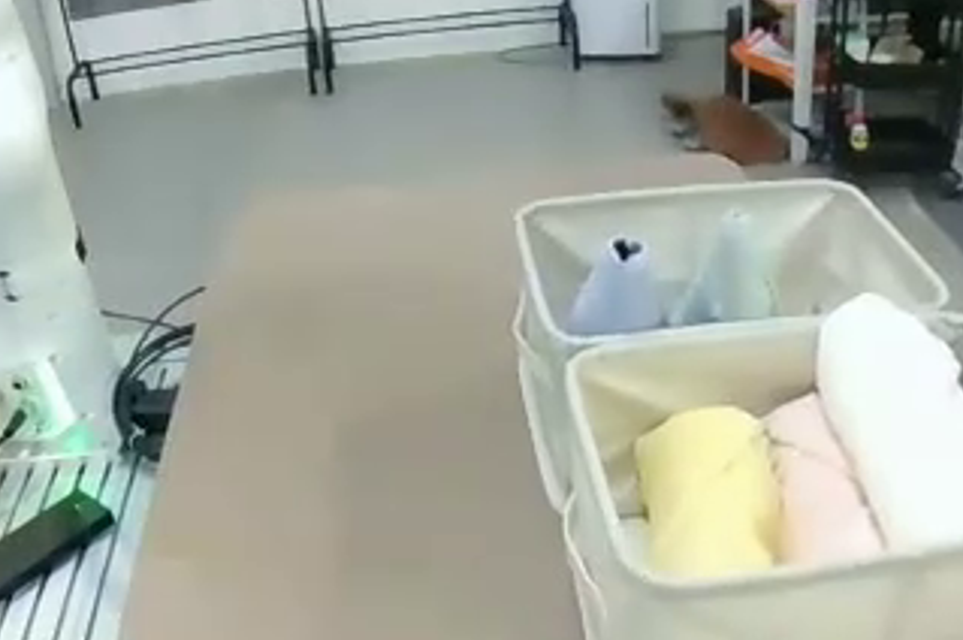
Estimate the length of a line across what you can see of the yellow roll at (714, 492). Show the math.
Actual size ≈ 8.1 cm
Edge pixels: (646, 504), (774, 483)
Size in pixels = √((774 − 646)² + (504 − 483)²) = 130 px
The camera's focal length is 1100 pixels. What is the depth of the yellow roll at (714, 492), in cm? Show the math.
Distance from the camera = focal length × actual size / size in pixels = 1100 × 8.1 / 130 = 68.5 cm
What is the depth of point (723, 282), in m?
0.82
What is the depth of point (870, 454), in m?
0.61
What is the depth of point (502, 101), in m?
4.09
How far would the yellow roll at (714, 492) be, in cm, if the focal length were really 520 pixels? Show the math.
Distance from the camera = focal length × actual size / size in pixels = 520 × 8.1 / 130 = 32.4 cm
